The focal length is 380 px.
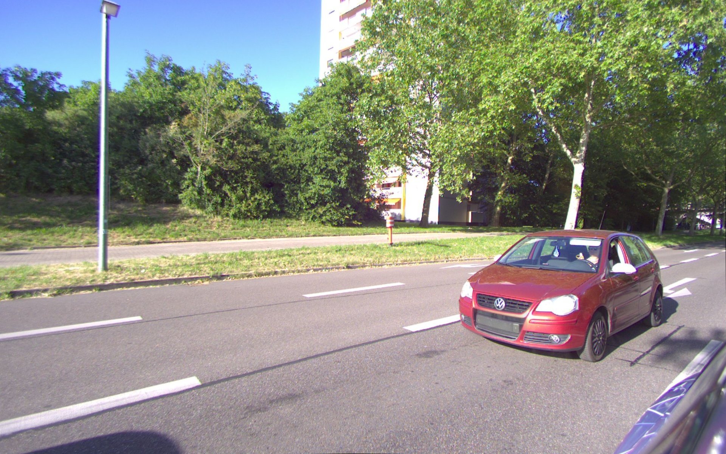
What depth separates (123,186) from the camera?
18161mm

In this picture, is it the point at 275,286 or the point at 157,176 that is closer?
the point at 275,286

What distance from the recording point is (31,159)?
17540mm

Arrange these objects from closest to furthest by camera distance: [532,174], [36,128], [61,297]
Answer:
[61,297] → [36,128] → [532,174]

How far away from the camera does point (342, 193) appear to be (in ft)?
76.8

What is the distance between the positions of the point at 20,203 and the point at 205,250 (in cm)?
985

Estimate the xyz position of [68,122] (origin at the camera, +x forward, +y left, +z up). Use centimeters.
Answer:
(2041, 1575, 524)

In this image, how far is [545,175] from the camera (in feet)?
137

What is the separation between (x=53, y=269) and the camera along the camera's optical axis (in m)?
8.97

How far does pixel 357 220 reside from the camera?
23.3 metres

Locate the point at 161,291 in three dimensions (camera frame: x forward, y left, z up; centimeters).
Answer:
(803, 420, -141)

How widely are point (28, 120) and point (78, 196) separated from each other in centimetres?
358

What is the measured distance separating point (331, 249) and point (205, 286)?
229 inches

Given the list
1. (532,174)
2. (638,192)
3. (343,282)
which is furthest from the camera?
(638,192)

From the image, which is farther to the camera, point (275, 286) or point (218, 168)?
point (218, 168)

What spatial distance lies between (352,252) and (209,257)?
4827 millimetres

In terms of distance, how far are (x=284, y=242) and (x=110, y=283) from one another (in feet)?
26.3

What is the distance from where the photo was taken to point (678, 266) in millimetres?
14126

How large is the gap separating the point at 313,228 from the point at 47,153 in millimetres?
12782

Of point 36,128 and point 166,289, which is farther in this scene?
point 36,128

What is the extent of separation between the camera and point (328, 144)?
2293 centimetres

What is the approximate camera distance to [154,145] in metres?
19.4

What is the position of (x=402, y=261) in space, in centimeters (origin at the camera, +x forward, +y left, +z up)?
(1344, -157, -134)
